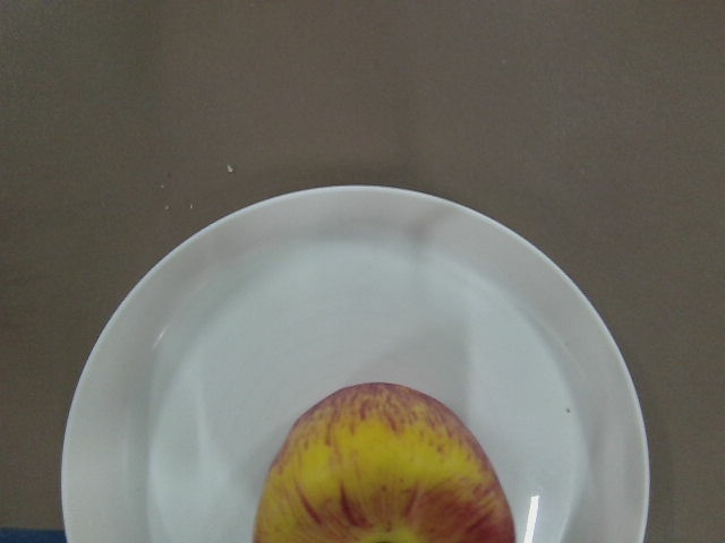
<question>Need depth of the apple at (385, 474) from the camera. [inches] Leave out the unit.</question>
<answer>5.0</answer>
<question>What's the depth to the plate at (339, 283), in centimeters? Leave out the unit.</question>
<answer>17.9</answer>
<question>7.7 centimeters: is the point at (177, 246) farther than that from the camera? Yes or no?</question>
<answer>yes</answer>
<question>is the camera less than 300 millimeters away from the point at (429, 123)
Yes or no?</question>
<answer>yes</answer>
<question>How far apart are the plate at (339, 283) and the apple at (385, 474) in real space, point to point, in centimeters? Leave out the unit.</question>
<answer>7.0</answer>
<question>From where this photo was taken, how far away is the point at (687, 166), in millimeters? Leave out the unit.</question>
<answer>192</answer>
